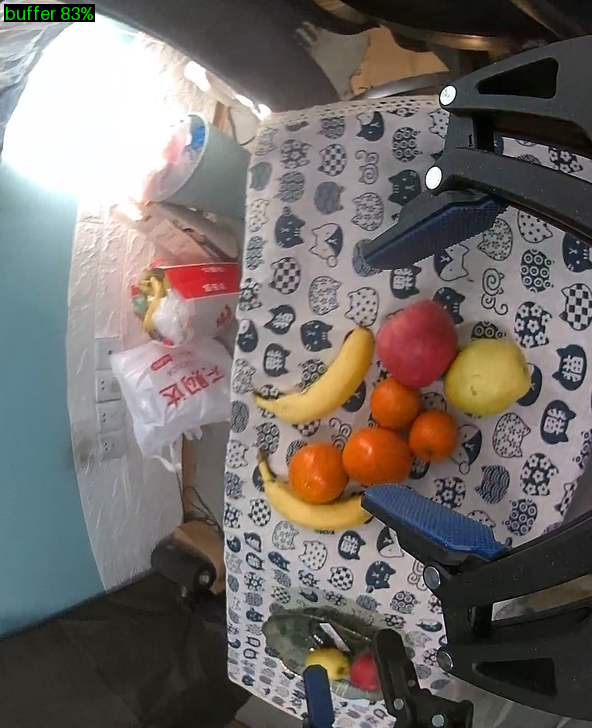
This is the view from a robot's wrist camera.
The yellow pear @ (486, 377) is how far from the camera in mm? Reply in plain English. It's roughly 214 millimeters from the lens.
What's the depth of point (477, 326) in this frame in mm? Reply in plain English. Close to 264 millimeters.
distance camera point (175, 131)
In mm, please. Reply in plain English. The camera is 529 millimeters from point (175, 131).
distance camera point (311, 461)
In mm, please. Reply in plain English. It's roughly 314 millimeters from the lens.
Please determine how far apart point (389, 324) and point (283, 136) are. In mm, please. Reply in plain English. Looks like 264 millimeters.
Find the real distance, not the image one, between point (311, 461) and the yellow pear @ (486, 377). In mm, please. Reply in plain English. Straight line: 186 millimeters.
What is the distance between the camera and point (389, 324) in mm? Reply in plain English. About 256 millimeters from the camera.
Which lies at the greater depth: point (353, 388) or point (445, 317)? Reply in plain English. Point (353, 388), I'd say.
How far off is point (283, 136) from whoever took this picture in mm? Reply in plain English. It's 315 millimeters away.
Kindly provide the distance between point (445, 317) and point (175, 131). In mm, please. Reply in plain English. roughly 667 millimeters
